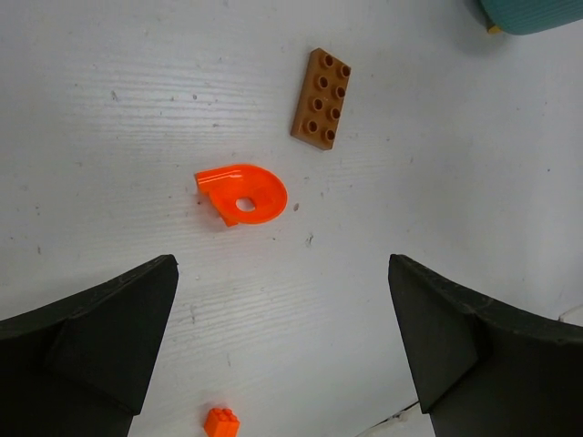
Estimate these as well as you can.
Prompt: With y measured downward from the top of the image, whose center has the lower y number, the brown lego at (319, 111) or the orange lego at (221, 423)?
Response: the brown lego

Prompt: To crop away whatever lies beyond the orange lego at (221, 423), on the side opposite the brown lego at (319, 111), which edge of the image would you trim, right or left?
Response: left

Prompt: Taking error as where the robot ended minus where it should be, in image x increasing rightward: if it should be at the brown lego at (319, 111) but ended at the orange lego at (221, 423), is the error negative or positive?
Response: negative

